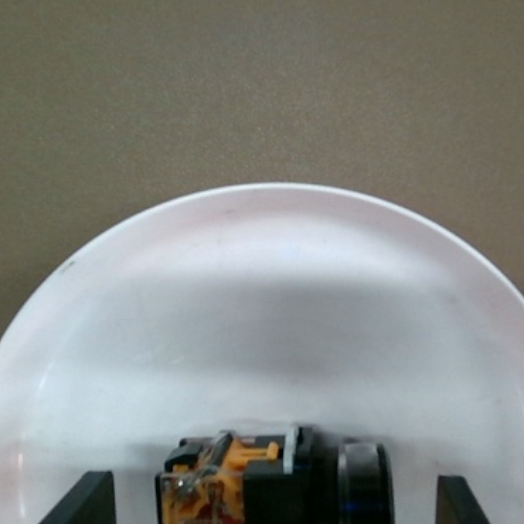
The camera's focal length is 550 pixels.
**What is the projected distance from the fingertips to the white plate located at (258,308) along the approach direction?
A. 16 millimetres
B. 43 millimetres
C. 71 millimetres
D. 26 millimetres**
A. 16 millimetres

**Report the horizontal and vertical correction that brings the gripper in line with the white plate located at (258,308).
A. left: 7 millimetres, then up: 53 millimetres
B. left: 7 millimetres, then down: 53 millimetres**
A. left: 7 millimetres, then up: 53 millimetres

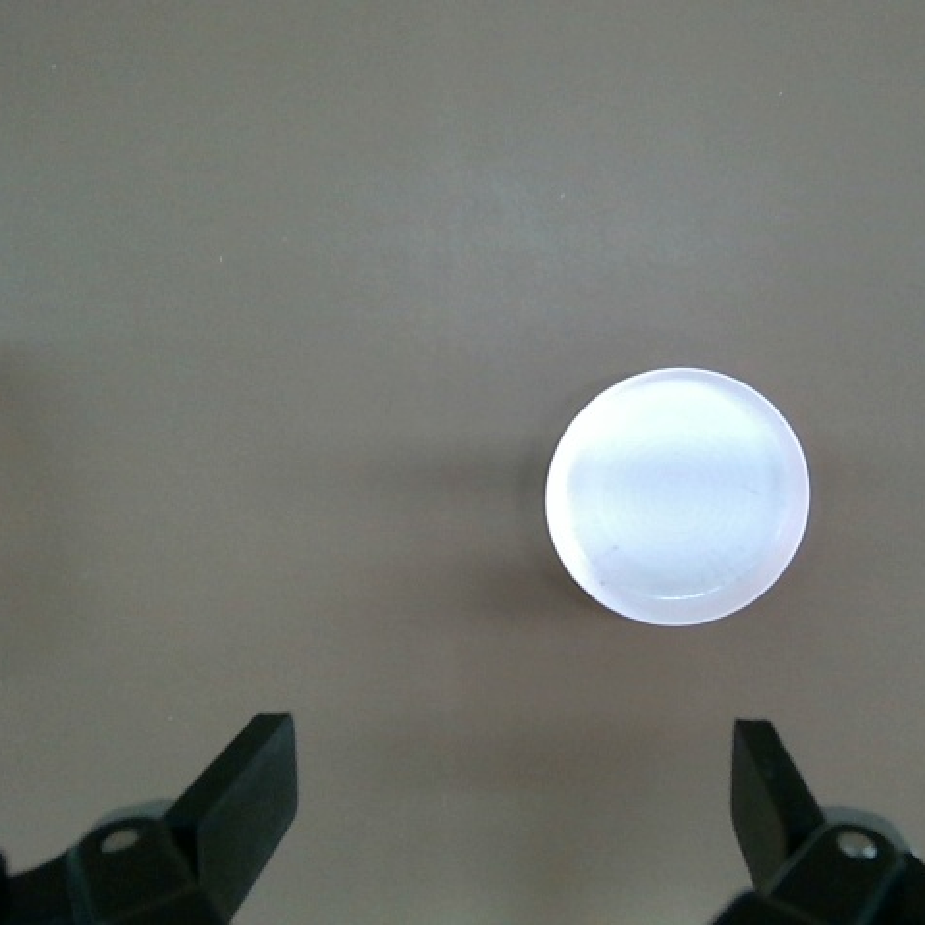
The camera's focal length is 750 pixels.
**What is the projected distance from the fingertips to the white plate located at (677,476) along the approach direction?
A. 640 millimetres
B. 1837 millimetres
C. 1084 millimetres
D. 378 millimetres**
D. 378 millimetres

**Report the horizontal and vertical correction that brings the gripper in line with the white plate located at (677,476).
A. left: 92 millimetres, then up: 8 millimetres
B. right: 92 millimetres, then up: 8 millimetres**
B. right: 92 millimetres, then up: 8 millimetres

